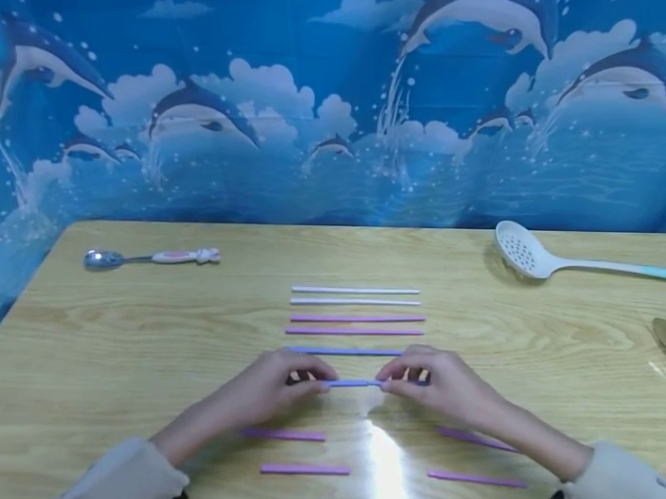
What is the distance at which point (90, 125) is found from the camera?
24.26 inches

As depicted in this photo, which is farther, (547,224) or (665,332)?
(547,224)

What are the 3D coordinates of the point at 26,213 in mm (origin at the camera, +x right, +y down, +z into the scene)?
(-403, -53, 580)

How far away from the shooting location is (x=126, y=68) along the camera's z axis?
1.849 ft

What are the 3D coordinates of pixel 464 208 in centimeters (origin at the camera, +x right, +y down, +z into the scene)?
(20.5, -7.2, 70.5)

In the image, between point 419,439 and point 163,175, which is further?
point 163,175

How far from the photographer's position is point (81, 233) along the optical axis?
0.686m

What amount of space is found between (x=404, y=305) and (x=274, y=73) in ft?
1.226

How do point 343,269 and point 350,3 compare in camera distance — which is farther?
point 343,269

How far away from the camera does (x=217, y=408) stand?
402 millimetres

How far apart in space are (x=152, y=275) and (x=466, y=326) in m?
0.433

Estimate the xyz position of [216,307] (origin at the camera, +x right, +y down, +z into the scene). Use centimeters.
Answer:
(-15.5, 8.4, 59.7)

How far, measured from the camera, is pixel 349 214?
731 millimetres

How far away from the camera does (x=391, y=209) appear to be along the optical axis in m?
0.695

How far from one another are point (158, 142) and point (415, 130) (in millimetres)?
364

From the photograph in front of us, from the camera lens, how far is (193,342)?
55.9cm

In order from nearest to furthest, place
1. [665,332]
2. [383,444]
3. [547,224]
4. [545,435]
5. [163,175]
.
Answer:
[545,435], [383,444], [665,332], [163,175], [547,224]

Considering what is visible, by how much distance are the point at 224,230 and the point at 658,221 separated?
70.4 centimetres

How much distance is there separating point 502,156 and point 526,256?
164 millimetres

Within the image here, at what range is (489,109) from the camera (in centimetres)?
55.6

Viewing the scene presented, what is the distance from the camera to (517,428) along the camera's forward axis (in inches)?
15.72

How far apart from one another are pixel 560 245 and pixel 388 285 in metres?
0.274

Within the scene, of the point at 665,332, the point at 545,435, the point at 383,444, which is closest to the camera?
the point at 545,435
